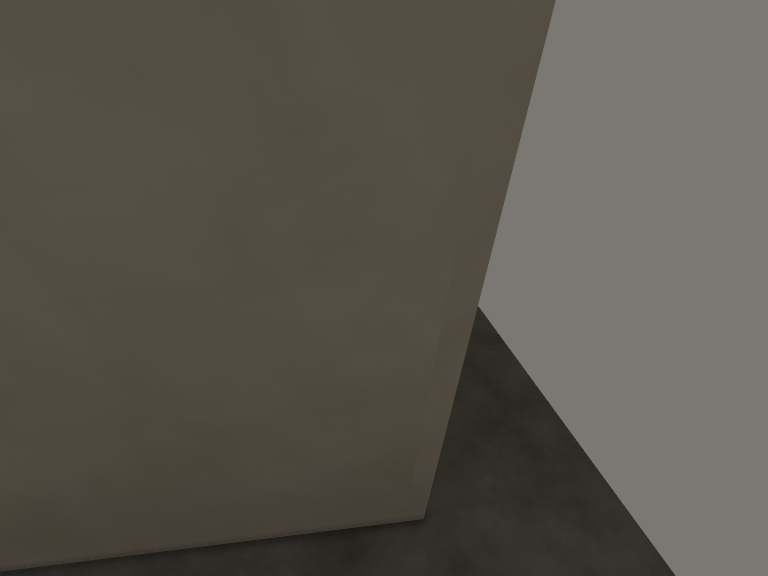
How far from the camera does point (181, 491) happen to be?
0.906m

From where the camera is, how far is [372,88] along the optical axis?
1.457ft

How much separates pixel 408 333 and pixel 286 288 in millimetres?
301

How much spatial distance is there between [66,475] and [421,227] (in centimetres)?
117.9

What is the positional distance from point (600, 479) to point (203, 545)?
176.0 centimetres

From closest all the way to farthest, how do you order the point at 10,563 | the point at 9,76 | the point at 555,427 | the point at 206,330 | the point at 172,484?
the point at 9,76 → the point at 206,330 → the point at 172,484 → the point at 10,563 → the point at 555,427

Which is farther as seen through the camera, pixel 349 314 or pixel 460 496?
pixel 460 496

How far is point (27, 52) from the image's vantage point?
379 mm

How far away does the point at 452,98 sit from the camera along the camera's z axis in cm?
46.4

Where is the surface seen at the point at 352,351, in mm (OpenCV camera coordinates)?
(-77, 155, 704)

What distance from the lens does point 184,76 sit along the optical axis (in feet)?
1.345

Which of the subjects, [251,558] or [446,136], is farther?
[251,558]

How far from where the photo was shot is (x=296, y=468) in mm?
920

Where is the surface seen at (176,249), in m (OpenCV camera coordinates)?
(-0.382, -0.071, 0.530)

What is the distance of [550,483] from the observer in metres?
1.363

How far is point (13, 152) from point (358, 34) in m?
0.541

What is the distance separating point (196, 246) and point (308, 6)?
0.415 m

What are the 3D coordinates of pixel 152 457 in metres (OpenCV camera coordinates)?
(-0.651, 0.477, 0.809)

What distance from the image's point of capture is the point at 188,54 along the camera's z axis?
0.399m

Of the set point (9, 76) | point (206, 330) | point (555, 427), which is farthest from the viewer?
point (555, 427)

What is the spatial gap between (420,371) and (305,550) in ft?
3.096

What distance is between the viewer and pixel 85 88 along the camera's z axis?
15.89 inches

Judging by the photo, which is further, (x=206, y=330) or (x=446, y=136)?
(x=206, y=330)
